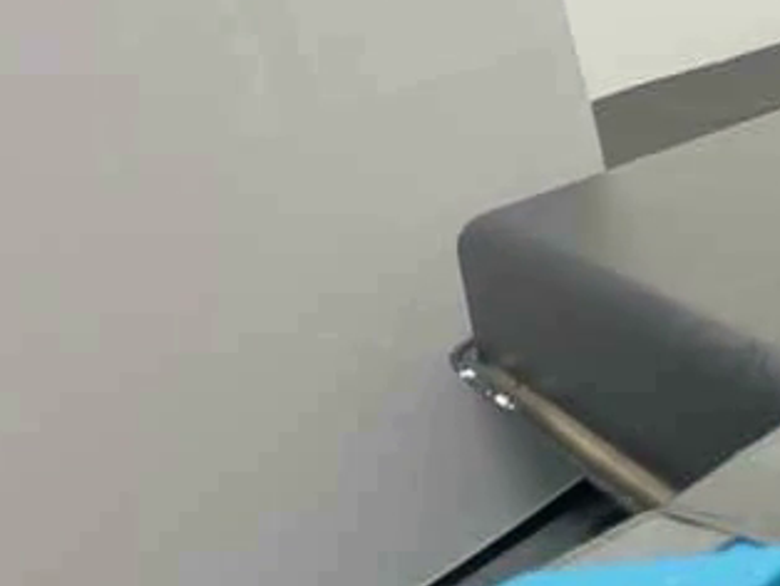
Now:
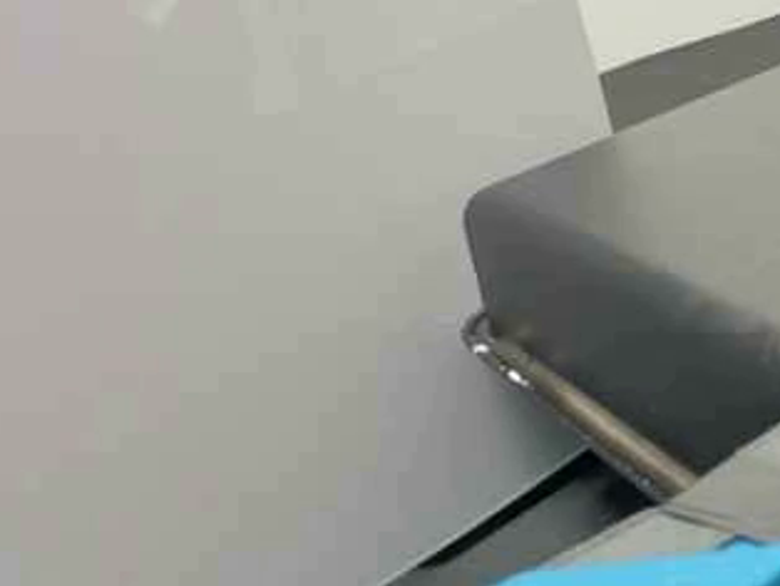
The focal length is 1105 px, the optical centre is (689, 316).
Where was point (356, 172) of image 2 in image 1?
[352, 201]
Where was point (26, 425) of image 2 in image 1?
[20, 446]
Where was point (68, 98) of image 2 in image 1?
[72, 125]
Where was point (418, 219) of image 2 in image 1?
[411, 248]
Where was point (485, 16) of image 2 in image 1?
[481, 51]
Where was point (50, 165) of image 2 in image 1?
[53, 190]
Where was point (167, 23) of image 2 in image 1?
[172, 54]
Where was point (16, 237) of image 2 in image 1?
[16, 260]
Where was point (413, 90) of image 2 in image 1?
[409, 122]
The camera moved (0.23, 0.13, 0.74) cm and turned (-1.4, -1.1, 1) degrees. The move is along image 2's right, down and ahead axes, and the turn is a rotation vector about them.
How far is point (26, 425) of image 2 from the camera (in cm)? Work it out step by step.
In image 1: (20, 446)
Lens distortion: too large to triangulate
Depth by eye ≈ 27.9 cm
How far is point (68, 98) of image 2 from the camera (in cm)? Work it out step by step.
In image 1: (72, 125)
Lens distortion: too large to triangulate
Depth by eye ≈ 27.5 cm
